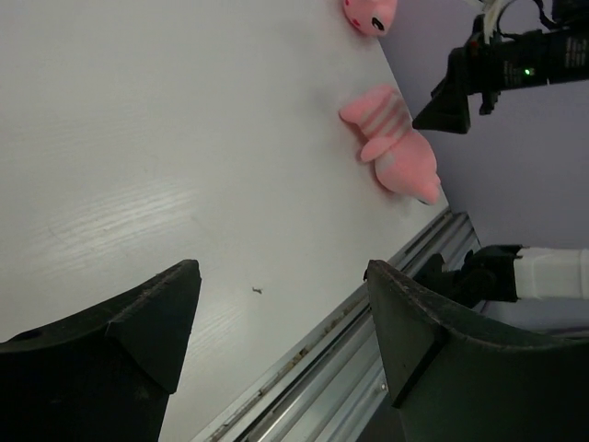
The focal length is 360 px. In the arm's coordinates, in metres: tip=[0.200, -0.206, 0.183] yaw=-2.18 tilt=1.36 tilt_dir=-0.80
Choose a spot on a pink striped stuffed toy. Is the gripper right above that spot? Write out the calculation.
Pink striped stuffed toy: at (403, 157)
Where the gripper would land: (134, 316)
Error right in the picture ≈ 0.316 m
Error up in the picture ≈ 0.248 m
Picture right, in the arm's axes = (cos(yaw), sin(yaw)) = (cos(-2.18), sin(-2.18)) = (-0.572, -0.820)
Picture up, in the arm's axes = (-sin(yaw), cos(yaw)) = (0.820, -0.572)
Move = error right × picture right + error up × picture up = 0.316 × (-0.572, -0.820) + 0.248 × (0.820, -0.572) = (0.023, -0.401) m
Goal = tip + move = (0.200, -0.206) + (0.023, -0.401) = (0.223, -0.607) m
Length of the move = √(0.023² + (-0.401)²) = 0.402 m
Lined up (within 0.02 m)? 0.402 ≥ 0.02, so no
